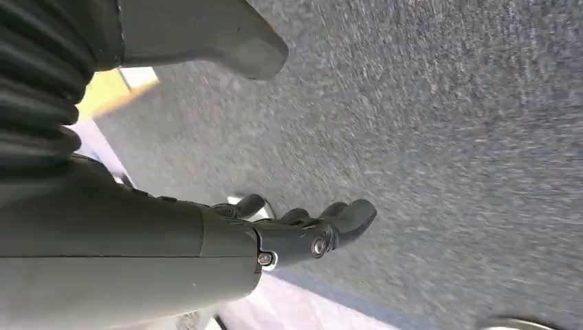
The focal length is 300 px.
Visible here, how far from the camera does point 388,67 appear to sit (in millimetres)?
663

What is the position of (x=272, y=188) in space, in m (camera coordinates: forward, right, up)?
(1.239, -0.080, -0.087)

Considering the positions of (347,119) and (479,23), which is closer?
(479,23)

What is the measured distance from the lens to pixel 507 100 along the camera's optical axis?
1.812 feet

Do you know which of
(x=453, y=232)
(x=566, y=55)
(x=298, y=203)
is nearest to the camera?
(x=566, y=55)

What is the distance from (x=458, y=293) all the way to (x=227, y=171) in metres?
1.027

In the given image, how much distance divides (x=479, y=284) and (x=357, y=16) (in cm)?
78.0

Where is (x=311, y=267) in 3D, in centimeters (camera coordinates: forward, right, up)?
(139.3, 9.3, -46.9)

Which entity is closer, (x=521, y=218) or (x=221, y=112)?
(x=521, y=218)

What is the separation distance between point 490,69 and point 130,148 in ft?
7.379

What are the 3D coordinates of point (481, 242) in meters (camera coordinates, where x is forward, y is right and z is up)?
(0.746, 0.480, -0.191)

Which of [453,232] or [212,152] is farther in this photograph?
[212,152]

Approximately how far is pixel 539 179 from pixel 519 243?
185 mm

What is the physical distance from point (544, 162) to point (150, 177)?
90.64 inches

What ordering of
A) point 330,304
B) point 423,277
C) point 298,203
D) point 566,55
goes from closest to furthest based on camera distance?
point 566,55, point 423,277, point 298,203, point 330,304

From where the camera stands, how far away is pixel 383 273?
1073mm

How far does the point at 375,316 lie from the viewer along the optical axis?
1.258 meters

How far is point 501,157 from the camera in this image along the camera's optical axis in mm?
611

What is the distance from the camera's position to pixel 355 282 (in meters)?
1.225

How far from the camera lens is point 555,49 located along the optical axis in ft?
1.559

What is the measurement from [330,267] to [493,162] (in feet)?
2.756

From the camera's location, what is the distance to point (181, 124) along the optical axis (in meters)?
1.460

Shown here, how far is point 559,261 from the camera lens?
2.129ft
